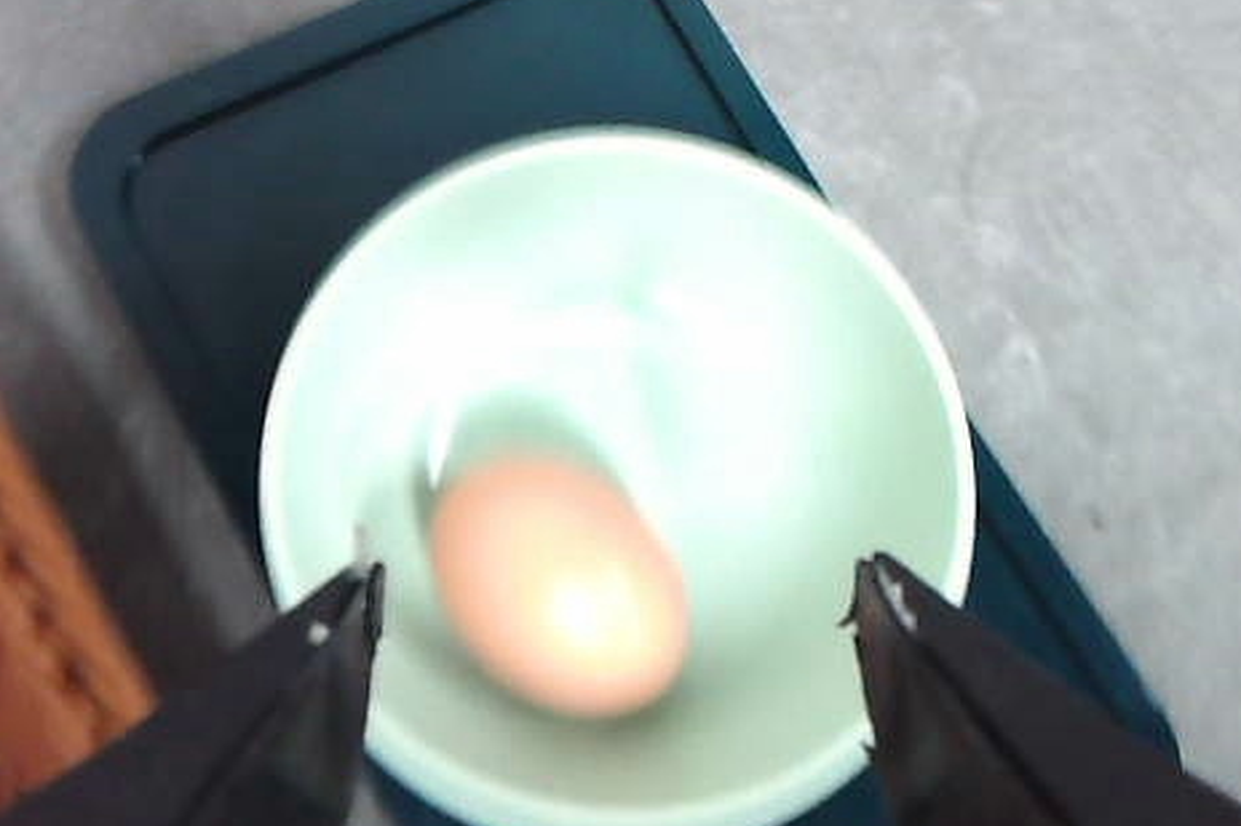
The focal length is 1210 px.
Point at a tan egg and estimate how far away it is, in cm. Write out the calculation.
Position in the image: (557, 586)
Endpoints: (464, 467), (650, 705)
Apparent size = √((650 − 464)² + (705 − 467)²) = 302 px
True size ≈ 6.6 cm
Distance = focal length × true size ÷ apparent size = 1210 × 6.6 ÷ 302 = 26.4 cm
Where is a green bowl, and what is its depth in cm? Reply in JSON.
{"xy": [758, 388], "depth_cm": 28.9}
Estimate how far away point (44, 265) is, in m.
0.287
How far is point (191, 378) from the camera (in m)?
0.281
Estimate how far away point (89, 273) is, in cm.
28.8
